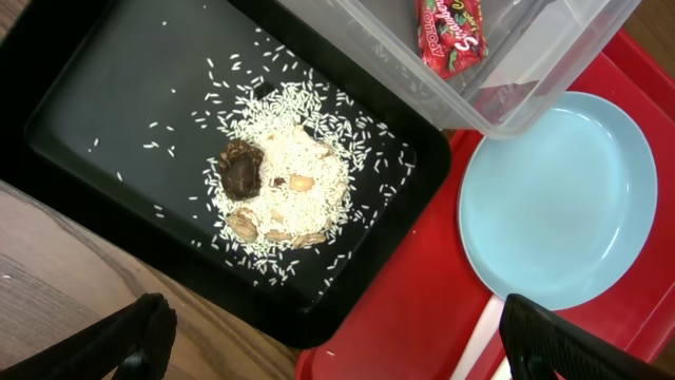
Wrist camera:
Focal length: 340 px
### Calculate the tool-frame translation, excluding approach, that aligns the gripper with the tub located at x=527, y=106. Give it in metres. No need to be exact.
Right: 0.10 metres, then up: 0.03 metres.

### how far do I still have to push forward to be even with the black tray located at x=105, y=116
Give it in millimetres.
169 millimetres.

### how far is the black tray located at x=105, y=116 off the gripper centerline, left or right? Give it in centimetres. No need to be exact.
Left: 16 centimetres.

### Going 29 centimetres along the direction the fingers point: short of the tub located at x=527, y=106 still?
No.

